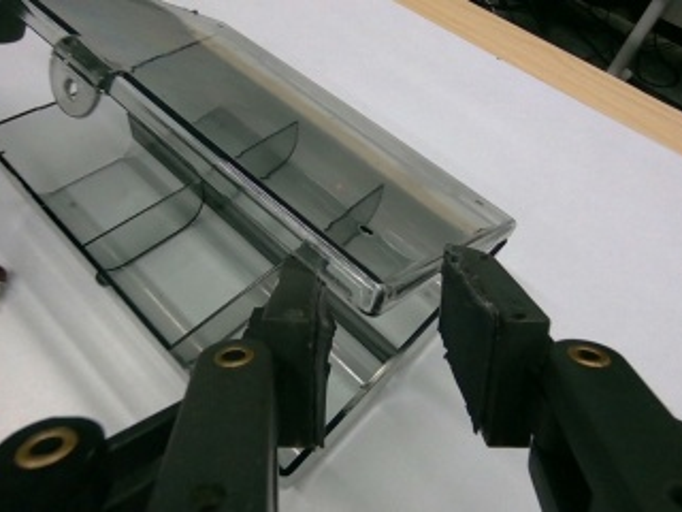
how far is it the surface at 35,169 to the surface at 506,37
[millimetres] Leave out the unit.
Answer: 377
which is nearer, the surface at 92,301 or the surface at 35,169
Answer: surface at 92,301
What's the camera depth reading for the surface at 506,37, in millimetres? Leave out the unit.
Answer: 405
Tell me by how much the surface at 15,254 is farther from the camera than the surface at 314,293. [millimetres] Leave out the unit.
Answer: 123
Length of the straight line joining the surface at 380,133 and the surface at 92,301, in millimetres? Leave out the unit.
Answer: 146
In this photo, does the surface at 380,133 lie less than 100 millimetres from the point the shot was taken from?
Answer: No.
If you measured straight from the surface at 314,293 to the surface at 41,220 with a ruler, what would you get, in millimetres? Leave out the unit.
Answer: 193
